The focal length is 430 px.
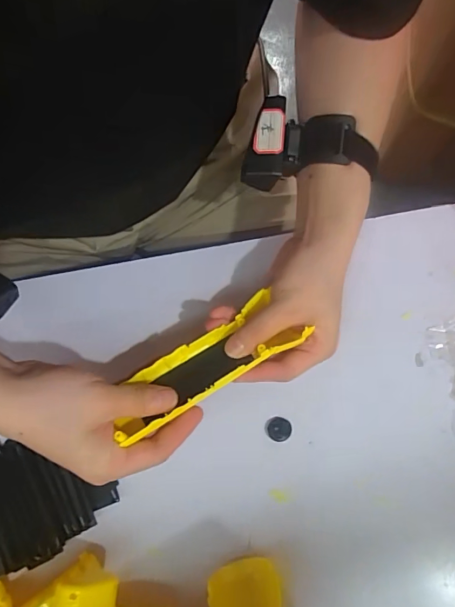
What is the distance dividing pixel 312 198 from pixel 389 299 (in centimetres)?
11.9

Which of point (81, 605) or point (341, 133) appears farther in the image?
point (341, 133)

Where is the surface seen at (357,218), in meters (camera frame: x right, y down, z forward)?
(0.100, -0.065, 0.336)

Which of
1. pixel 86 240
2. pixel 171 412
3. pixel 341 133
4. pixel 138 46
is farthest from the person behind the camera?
pixel 86 240

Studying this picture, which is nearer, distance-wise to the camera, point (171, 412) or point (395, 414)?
point (171, 412)

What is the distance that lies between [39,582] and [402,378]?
34.2cm

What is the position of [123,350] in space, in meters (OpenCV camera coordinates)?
(-0.091, 0.042, 0.374)

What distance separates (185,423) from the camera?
301mm

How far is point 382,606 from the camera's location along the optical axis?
317 mm

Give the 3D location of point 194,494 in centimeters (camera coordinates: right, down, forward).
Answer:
(-2.7, 15.3, 33.7)

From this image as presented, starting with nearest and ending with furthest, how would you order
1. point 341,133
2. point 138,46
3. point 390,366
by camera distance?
point 138,46 → point 341,133 → point 390,366

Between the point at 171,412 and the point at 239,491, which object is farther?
the point at 239,491

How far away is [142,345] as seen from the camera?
0.375m

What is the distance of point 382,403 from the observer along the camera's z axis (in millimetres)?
363

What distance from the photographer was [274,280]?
0.334 meters

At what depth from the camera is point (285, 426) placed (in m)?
0.354

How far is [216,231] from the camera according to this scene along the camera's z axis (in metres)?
0.477

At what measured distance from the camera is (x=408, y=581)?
322 mm

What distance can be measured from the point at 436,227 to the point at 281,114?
18.2 centimetres

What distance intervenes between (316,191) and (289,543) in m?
0.274

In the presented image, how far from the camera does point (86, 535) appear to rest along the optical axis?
32.1cm

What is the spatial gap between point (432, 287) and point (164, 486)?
291 millimetres
